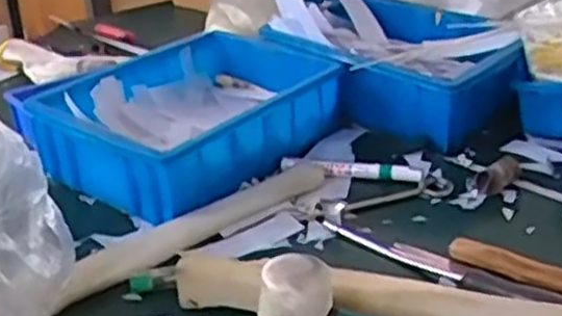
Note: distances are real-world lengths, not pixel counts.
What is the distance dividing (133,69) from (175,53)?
5.8 cm

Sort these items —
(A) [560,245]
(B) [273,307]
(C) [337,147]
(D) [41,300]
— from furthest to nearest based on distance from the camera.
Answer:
1. (C) [337,147]
2. (A) [560,245]
3. (D) [41,300]
4. (B) [273,307]

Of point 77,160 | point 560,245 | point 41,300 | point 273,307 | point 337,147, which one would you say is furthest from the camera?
point 337,147

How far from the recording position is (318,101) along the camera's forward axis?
0.80 metres

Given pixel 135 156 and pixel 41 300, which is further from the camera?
pixel 135 156

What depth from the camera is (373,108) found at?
813mm

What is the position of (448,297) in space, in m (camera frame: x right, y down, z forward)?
(0.111, 0.093, 0.527)

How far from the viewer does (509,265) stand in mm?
602

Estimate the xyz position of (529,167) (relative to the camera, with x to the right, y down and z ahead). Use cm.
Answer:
(23.9, 1.0, 75.4)

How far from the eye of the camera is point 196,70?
0.90 meters

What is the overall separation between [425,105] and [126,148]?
0.973 feet

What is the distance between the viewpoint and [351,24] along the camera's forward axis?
93.1cm

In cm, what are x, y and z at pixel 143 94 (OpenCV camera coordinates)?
(-14.3, -6.6, 82.3)

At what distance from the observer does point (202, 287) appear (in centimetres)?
58.7

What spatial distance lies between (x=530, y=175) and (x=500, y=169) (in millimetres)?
40

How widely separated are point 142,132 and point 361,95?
225mm

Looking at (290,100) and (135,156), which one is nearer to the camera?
(135,156)

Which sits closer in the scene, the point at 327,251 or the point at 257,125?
the point at 327,251

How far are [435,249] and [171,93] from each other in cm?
34.4

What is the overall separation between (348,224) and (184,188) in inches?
5.73

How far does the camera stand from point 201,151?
67.5 centimetres

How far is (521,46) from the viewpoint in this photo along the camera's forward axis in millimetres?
783

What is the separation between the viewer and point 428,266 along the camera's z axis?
0.62 m
